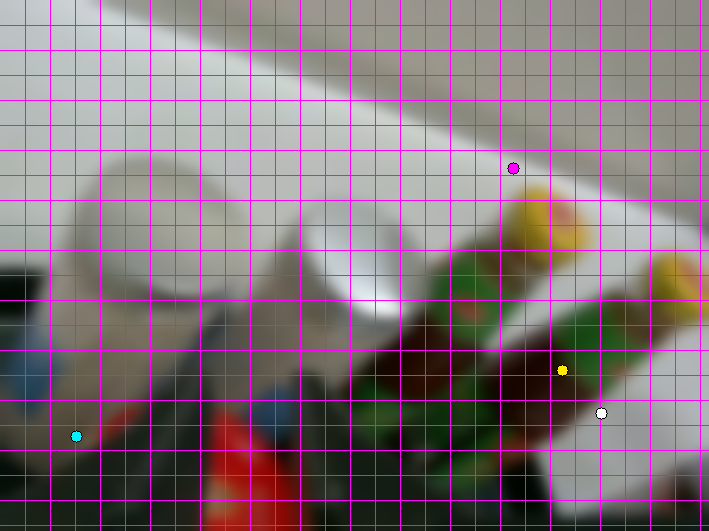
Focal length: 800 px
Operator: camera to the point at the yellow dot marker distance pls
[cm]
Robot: 37.6
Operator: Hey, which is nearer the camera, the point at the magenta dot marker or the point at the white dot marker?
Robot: point at the white dot marker
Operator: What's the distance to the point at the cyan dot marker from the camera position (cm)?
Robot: 30.7
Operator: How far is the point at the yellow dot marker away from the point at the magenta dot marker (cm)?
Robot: 40.2
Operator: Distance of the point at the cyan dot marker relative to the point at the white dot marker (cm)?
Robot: 41.4
